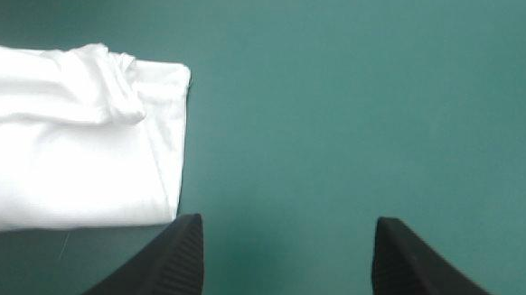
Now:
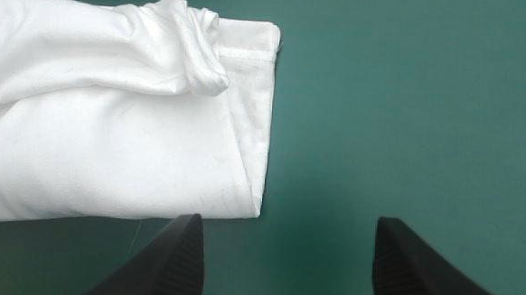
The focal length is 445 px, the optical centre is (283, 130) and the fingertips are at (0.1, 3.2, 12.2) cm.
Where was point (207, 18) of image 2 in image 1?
[126, 61]
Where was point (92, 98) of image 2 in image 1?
[24, 130]
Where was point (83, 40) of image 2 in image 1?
[15, 80]
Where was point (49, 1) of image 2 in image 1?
out of view
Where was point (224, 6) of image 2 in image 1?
[139, 51]
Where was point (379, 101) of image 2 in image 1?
[273, 126]
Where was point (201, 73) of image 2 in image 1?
[122, 106]
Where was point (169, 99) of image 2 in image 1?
[93, 128]
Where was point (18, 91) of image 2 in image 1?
out of view
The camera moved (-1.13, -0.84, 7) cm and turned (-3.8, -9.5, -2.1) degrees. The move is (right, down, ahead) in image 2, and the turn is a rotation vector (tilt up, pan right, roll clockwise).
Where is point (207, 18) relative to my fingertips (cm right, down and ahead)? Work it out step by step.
In image 1: (126, 61)
Lens distortion: small
Without the rotation = (126, 61) rotated by (3.8, 9.5, 2.1) degrees = (207, 30)
Disparity in y = 30 - 18 = 12 px
Pixels from centre = 30 - 130 = -100 px
Depth = (focal length · move down - pixels from centre · move ahead) / disparity = (445 · (-0.84) - (-100) · 7) / 12 = (-373.8 - (-700)) / 12 = 326.2 / 12 = 27.2 cm
Right of the camera = (x - centre x) · depth / focal length = (207 - 283) · 27.2 / 445 = -4.6 cm
Down from the camera = (y - centre y) · depth / focal length = (18 - 130) · 27.2 / 445 = -6.8 cm
Offset = (right, down, depth) - fingertips = (-4.6, -6.8, 27.2) - (0.1, 3.2, 12.2) = (-4.7, -10.0, 15.0) cm
Between the fingers? no
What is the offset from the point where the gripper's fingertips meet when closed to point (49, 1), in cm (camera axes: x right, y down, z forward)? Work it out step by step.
In image 1: out of view, so can't triangulate
Depth ≈ 27.0 cm
Right of the camera ≈ -14.0 cm
Down from the camera ≈ -7.8 cm
Offset = (right, down, depth) - fingertips = (-14.0, -7.8, 27.0) - (0.1, 3.2, 12.2) = (-14.1, -11.0, 14.8) cm
Between the fingers? no
